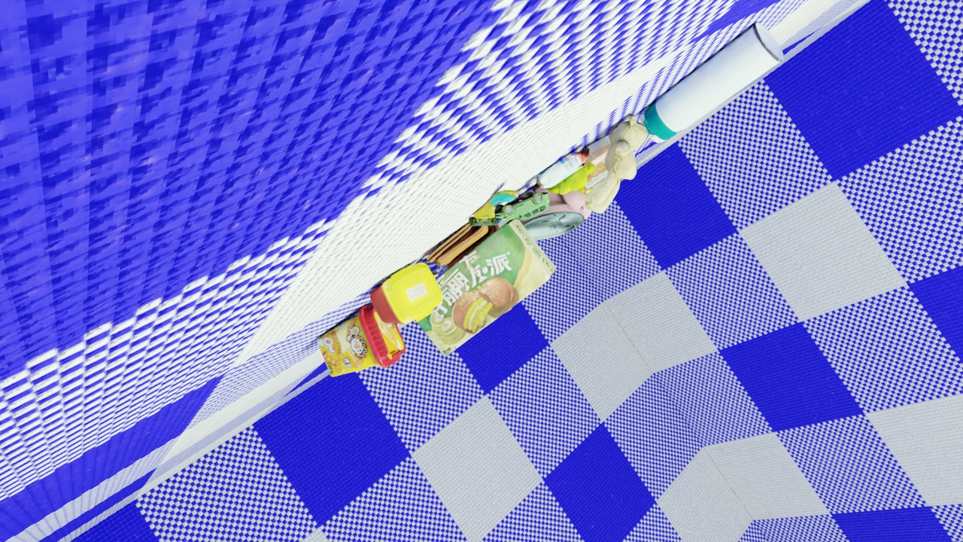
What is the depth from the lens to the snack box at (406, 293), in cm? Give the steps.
Opposite edges: (376, 312), (436, 279)
Physical size across the line of sight ≈ 10.7 cm
Apparent size = √((436 − 376)² + (312 − 279)²) = 68 px
Focal length ≈ 690 px
Distance from the camera = focal length × physical size / apparent size = 690 × 10.7 / 68 = 108.6 cm
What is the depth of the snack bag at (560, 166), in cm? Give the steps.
Opposite edges: (538, 186), (589, 148)
Physical size across the line of sight ≈ 9.5 cm
Apparent size = √((589 − 538)² + (186 − 148)²) = 64 px
Distance from the camera = focal length × physical size / apparent size = 690 × 9.5 / 64 = 102.4 cm
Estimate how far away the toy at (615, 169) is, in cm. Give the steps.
Opposite edges: (635, 117), (598, 213)
Physical size across the line of sight ≈ 15.9 cm
Apparent size = √((635 − 598)² + (213 − 117)²) = 103 px
Distance from the camera = focal length × physical size / apparent size = 690 × 15.9 / 103 = 106.5 cm
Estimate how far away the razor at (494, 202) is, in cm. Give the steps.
Opposite edges: (477, 226), (513, 190)
Physical size across the line of sight ≈ 7.0 cm
Apparent size = √((513 − 477)² + (226 − 190)²) = 51 px
Distance from the camera = focal length × physical size / apparent size = 690 × 7.0 / 51 = 94.7 cm
